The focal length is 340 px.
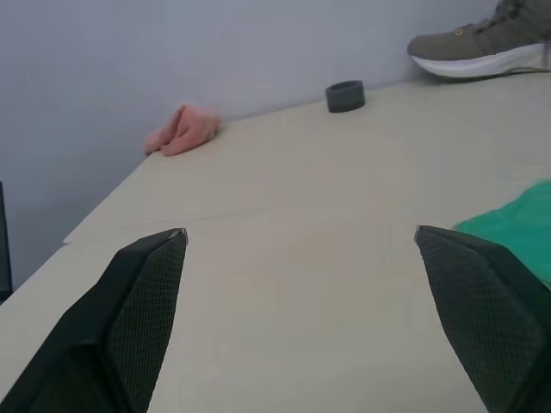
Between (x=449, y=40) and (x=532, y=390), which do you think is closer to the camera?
(x=532, y=390)

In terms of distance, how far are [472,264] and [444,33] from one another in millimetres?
582

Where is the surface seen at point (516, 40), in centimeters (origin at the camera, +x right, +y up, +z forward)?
(33.9, 23.6, 47.3)

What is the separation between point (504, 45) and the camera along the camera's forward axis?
482 millimetres

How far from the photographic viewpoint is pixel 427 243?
3.89 inches

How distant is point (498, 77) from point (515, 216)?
382 millimetres

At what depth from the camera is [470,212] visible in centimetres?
26.2

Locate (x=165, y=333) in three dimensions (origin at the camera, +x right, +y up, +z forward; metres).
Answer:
(-0.027, -0.031, 0.083)

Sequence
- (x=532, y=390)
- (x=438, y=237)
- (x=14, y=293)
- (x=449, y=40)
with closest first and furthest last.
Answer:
(x=532, y=390) → (x=438, y=237) → (x=14, y=293) → (x=449, y=40)

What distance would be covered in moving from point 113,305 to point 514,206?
0.27 meters

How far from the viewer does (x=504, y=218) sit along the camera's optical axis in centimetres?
23.7

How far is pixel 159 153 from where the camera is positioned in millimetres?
654

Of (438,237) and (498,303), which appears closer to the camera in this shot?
(498,303)

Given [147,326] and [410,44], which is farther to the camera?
[410,44]

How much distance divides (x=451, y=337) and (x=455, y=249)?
23mm

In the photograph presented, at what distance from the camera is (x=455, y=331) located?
83mm

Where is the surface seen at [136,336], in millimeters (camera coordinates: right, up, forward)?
(-27, -25, 66)

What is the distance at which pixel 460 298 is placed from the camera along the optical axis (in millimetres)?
80

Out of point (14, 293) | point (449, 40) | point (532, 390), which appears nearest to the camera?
point (532, 390)

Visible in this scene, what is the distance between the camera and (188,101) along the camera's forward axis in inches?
27.30

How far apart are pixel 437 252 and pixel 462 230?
17.6 centimetres

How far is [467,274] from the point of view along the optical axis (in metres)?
0.08

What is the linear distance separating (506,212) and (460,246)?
20.3 cm
